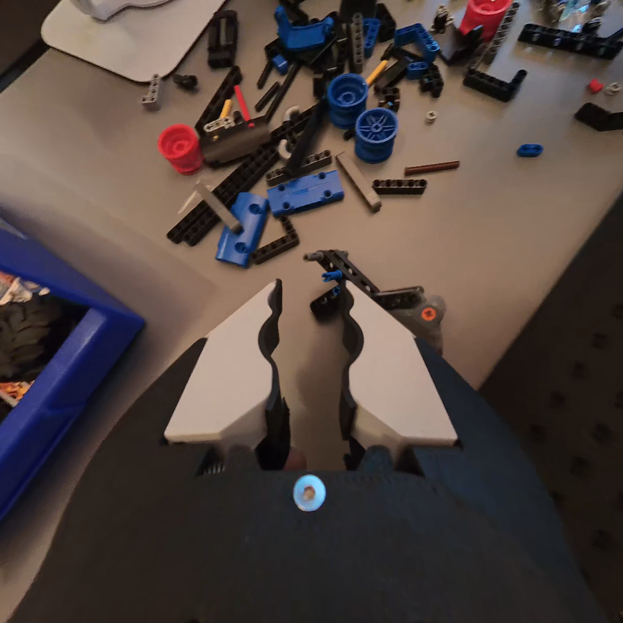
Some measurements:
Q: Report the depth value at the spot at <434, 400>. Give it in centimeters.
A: Seen from the camera, the spot at <434, 400> lies at a depth of 7.1 cm.
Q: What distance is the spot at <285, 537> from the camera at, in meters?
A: The range from the camera to the spot at <285, 537> is 0.044 m.
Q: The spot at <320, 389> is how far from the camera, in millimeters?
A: Relative to the camera, the spot at <320, 389> sits at a depth of 174 mm.
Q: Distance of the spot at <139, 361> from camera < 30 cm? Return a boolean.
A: True
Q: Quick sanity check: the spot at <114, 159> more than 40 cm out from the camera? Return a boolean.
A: False
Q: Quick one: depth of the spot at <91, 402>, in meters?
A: From the lens, the spot at <91, 402> is about 0.188 m away.
